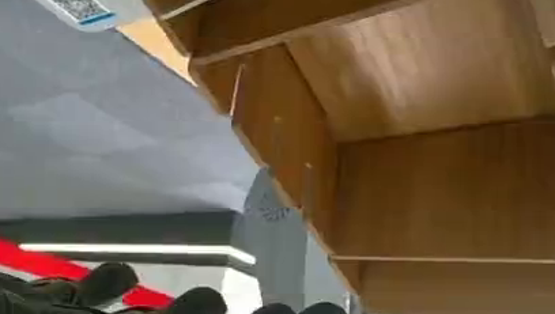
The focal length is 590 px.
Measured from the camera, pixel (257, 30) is 18 centimeters away.
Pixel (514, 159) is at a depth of 22 centimeters.
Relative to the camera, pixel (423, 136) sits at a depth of 24 centimeters.
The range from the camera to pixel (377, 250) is 23 centimeters.
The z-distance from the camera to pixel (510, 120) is 23 centimeters.
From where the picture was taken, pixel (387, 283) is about 25 centimeters away.
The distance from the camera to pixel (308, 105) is 24 centimeters.
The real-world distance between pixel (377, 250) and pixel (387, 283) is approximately 3 centimeters.
